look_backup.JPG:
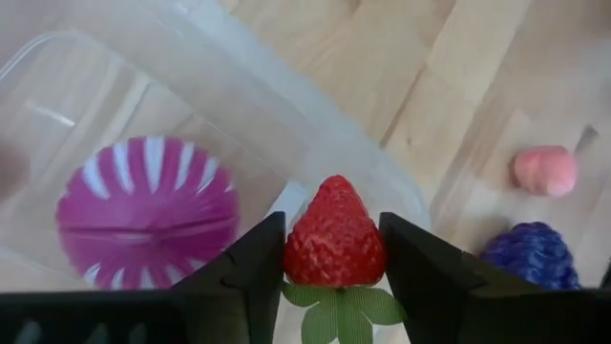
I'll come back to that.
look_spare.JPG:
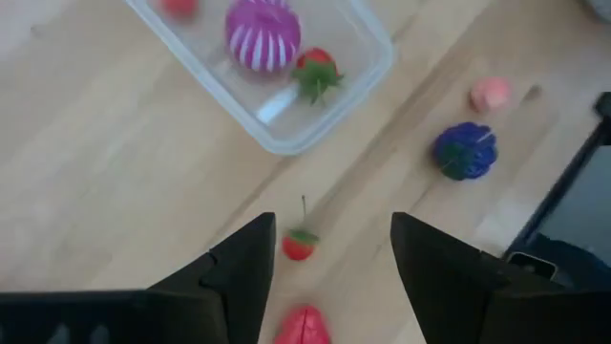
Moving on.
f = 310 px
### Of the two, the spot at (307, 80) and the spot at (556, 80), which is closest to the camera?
the spot at (307, 80)

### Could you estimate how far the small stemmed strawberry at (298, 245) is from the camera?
approx. 24 cm

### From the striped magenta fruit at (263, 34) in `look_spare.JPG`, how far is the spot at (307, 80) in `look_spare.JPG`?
approx. 5 cm

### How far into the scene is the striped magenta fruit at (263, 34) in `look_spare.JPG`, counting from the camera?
approx. 21 cm

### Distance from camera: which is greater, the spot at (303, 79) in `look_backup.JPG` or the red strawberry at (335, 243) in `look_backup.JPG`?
the spot at (303, 79) in `look_backup.JPG`

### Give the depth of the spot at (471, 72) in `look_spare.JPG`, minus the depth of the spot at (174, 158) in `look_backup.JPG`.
20 cm

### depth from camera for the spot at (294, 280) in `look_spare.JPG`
approx. 26 cm

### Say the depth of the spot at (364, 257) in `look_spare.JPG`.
approx. 27 cm

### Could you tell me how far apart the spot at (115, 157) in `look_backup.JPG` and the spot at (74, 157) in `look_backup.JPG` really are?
approx. 4 cm

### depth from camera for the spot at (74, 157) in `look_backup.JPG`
approx. 12 cm

